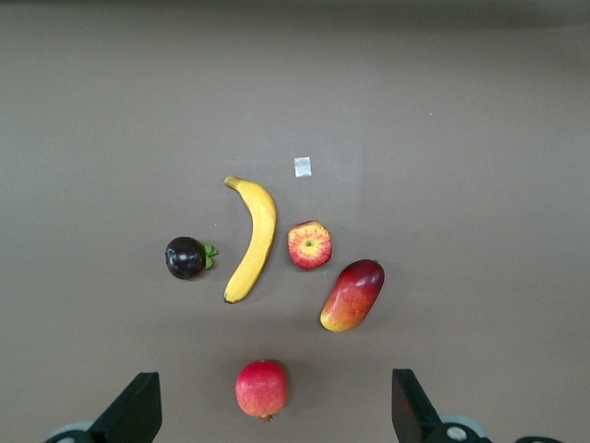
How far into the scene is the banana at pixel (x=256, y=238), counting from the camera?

22.7 in

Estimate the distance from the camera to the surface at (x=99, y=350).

24.1 in

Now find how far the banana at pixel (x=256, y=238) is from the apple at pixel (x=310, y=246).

3.2 in

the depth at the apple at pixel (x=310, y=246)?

21.7 in

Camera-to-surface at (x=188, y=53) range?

24.1 in

